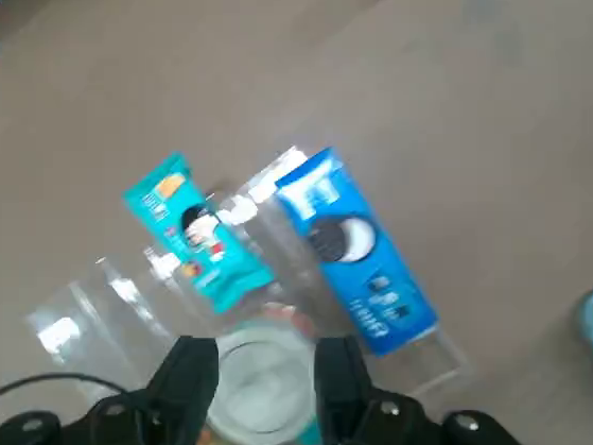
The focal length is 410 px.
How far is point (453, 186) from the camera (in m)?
0.424
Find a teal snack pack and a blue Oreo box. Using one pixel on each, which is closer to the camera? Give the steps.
Teal snack pack: pixel (167, 202), depth ≈ 31.2 cm
Blue Oreo box: pixel (329, 212), depth ≈ 34.6 cm
Depths: 31.2 < 34.6
Answer: teal snack pack
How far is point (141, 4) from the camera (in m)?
0.435
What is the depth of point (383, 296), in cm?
34.5
